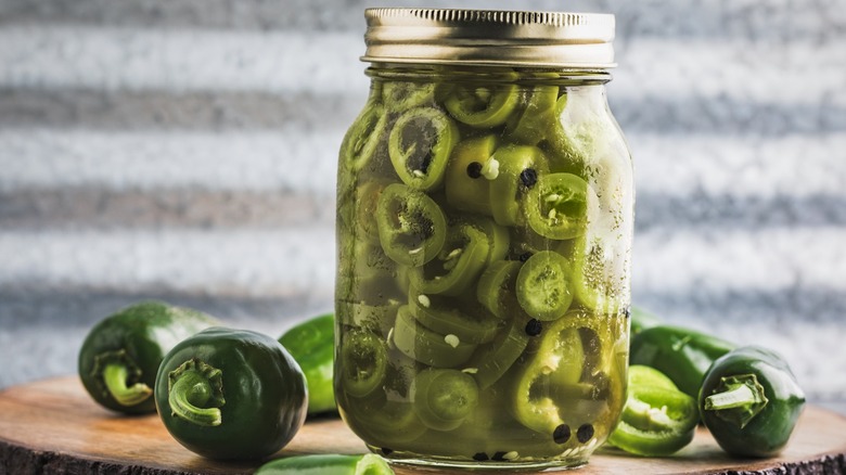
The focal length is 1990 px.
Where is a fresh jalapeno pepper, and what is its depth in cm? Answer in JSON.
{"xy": [231, 394], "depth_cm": 58.0}
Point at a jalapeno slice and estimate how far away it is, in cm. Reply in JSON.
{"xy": [550, 376], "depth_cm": 56.1}
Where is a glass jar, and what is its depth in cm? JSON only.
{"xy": [485, 240], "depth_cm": 55.1}
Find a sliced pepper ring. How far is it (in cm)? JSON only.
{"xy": [422, 146], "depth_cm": 55.7}
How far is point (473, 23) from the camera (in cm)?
55.5
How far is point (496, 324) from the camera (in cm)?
55.3
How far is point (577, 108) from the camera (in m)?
0.574
